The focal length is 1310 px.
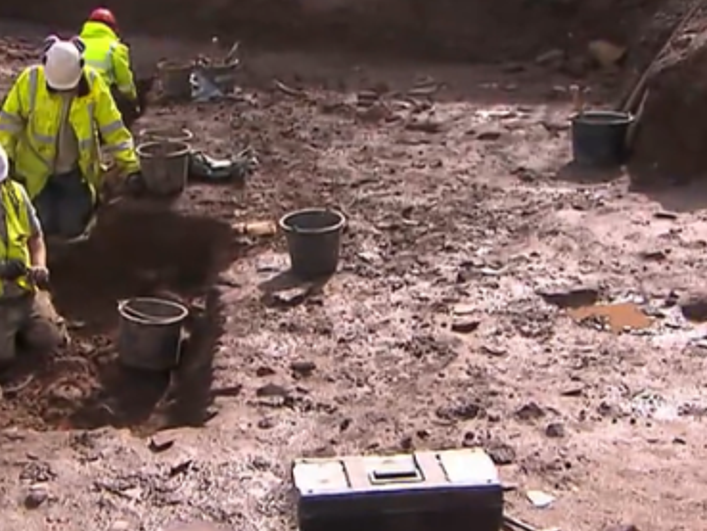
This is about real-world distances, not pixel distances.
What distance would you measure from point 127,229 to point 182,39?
4.88m

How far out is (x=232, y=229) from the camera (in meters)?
7.74

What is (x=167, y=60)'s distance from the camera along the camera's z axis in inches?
457

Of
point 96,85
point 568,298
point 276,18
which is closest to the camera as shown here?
point 568,298

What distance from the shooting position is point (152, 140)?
849cm

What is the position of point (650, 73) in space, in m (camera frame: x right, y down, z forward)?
(1.91, -1.25, 8.76)

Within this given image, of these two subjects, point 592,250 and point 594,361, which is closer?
point 594,361

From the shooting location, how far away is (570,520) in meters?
4.49

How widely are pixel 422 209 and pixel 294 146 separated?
65.9 inches

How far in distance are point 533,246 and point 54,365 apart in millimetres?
2612

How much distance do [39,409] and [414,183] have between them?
9.76 feet

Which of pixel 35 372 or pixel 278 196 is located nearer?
pixel 35 372

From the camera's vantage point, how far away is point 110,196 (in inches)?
323

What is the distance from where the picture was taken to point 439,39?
1190 centimetres

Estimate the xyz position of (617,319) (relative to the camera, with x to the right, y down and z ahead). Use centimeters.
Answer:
(120, 24, 623)

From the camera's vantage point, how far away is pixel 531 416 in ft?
17.2

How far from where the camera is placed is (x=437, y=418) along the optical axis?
5235 mm

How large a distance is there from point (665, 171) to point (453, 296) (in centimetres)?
234

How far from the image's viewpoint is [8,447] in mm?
5058

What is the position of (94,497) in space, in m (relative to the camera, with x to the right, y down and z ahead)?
(-0.91, 0.82, 4.61)

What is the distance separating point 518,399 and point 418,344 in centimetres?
70

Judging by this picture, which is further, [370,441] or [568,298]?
[568,298]

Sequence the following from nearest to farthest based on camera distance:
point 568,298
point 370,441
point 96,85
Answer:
point 370,441 < point 568,298 < point 96,85
